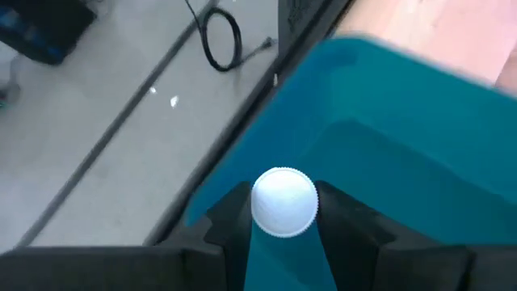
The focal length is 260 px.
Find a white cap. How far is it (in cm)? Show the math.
Pixel: (284, 194)
Opposite edges: (284, 167), (284, 237)
Size in the image = 237 - 167 = 70 px
True size ≈ 2.6 cm
Depth = focal length × true size / size in the image = 260 × 2.6 / 70 = 9.7 cm
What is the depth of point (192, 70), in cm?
135.3
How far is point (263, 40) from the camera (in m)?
1.274
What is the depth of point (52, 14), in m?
1.578
